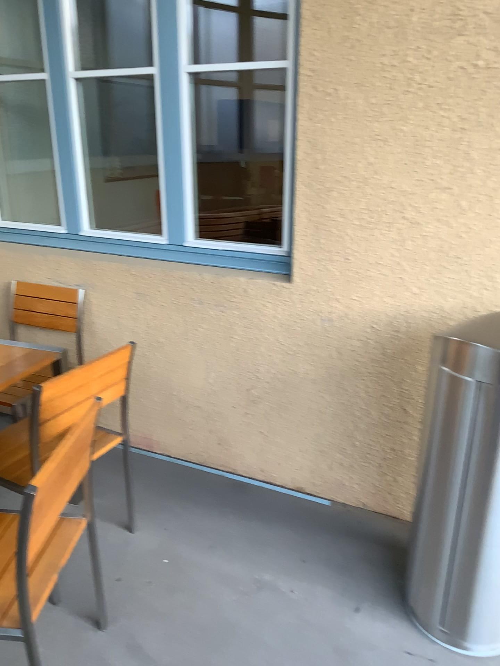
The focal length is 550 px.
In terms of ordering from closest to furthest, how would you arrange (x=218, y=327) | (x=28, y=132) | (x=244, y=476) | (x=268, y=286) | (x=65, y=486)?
(x=65, y=486), (x=268, y=286), (x=218, y=327), (x=244, y=476), (x=28, y=132)

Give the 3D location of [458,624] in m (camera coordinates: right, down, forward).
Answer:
(0.66, 0.94, 1.73)

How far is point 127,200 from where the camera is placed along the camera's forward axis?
4449 mm

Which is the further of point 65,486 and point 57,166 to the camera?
point 57,166

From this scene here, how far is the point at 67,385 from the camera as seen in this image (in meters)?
1.80

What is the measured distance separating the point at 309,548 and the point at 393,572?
327 mm

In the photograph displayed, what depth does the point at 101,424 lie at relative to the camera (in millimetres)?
2758

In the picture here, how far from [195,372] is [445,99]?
154 cm

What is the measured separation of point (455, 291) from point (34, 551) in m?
1.58

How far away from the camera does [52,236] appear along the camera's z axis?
2822 millimetres

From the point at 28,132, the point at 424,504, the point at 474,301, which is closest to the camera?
the point at 424,504

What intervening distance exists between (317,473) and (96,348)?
4.18 ft

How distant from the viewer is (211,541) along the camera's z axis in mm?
2244

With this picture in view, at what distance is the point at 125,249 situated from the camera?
2.65 m

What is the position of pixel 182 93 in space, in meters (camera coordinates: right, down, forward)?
(-0.29, -1.01, 2.40)

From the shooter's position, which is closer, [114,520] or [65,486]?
[65,486]

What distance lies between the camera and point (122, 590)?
78.8 inches

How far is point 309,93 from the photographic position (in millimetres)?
2033

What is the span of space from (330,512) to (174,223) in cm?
148

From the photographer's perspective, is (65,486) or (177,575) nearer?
(65,486)

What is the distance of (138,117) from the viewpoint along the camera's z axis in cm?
433

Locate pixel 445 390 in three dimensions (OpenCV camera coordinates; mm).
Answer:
(555, 183, 1560)

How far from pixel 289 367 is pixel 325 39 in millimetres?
1277
